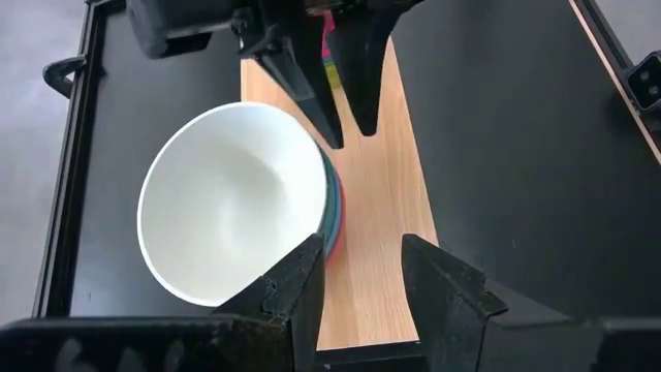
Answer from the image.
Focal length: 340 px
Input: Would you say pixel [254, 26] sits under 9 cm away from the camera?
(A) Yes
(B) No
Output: B
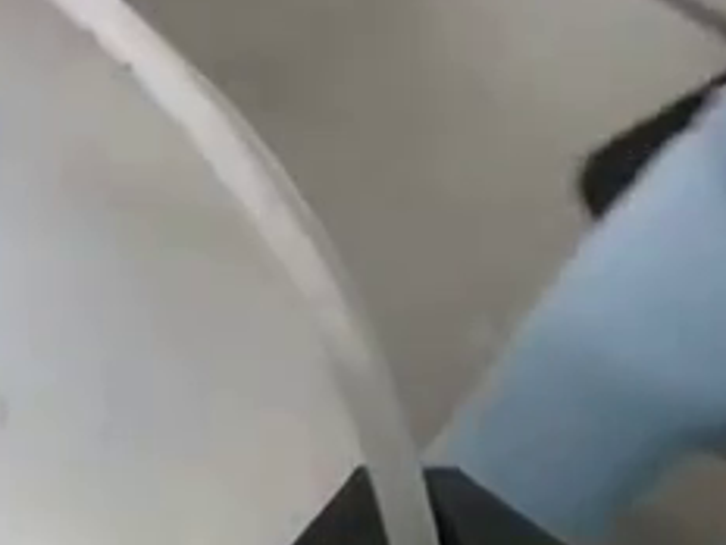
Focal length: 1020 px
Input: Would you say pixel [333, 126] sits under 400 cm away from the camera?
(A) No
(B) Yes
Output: B
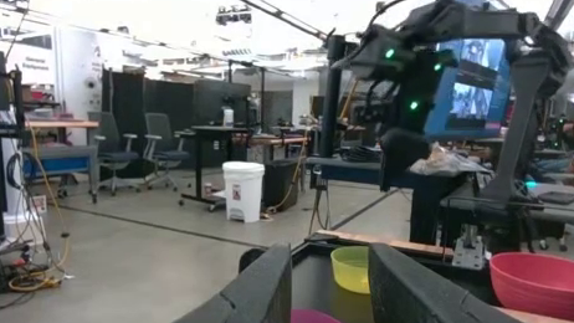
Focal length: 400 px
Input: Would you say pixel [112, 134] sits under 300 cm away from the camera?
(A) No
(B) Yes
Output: A
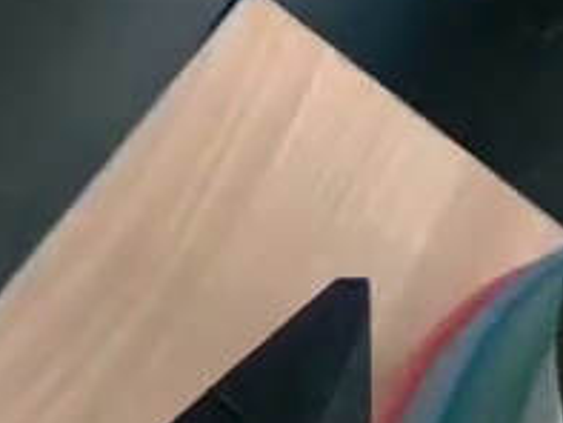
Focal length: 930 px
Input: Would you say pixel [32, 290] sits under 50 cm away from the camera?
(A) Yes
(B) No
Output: A
